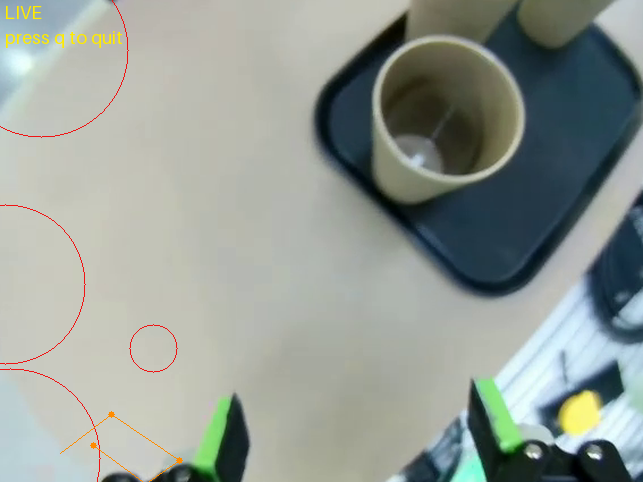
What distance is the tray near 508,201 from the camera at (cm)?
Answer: 36.3 centimetres
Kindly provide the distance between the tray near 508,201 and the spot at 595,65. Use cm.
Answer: 20.8 centimetres
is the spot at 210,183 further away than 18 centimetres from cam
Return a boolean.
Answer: true
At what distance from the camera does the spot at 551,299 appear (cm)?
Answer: 35.5 centimetres
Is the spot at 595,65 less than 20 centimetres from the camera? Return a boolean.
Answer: false
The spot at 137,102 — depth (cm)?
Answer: 38.7 centimetres
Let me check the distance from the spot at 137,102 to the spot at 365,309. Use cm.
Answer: 31.1 centimetres
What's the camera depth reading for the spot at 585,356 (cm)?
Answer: 49.1 centimetres
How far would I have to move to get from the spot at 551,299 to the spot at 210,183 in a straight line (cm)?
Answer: 34.7 centimetres
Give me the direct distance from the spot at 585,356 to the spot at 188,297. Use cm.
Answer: 53.0 centimetres
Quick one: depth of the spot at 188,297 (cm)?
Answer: 37.4 centimetres
